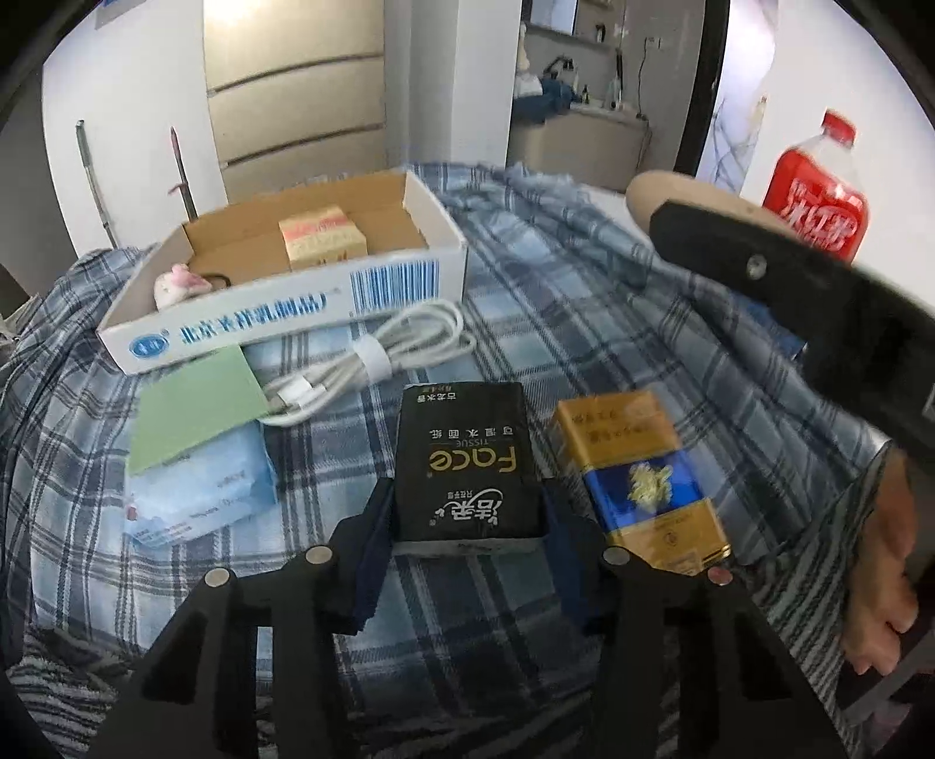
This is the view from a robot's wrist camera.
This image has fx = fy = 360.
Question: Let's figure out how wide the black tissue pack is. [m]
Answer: 0.046

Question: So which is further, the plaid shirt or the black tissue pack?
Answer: plaid shirt

